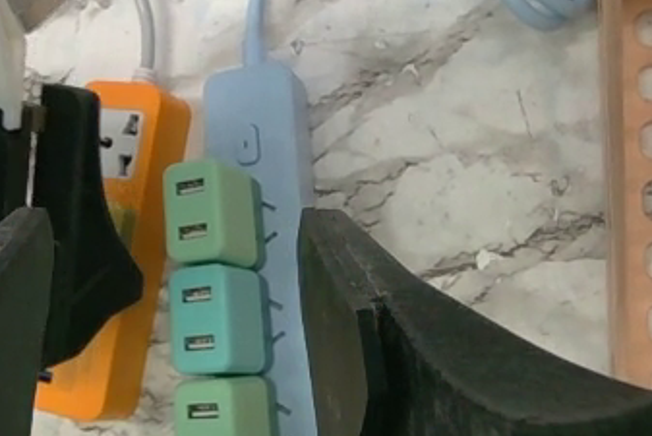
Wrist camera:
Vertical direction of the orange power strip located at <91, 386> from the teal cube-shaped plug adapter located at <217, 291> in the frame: down
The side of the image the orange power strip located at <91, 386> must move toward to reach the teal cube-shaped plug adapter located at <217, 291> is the right.
